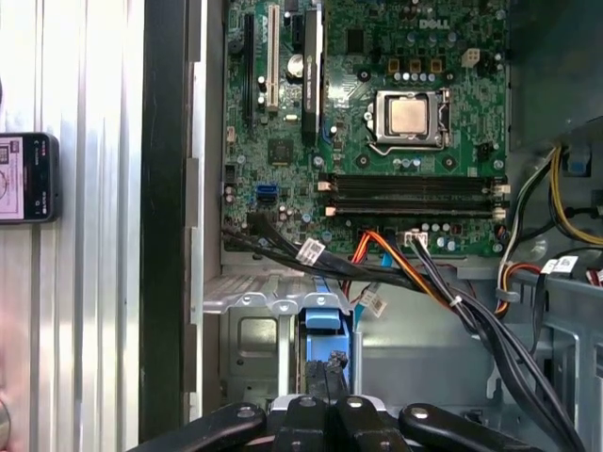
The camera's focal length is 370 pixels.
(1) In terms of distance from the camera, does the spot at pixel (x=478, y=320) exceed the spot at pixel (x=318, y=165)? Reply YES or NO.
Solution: NO
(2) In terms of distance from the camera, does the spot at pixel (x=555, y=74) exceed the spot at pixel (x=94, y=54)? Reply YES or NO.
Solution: NO
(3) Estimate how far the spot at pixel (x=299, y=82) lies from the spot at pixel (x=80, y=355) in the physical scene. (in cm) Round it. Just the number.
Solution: 32
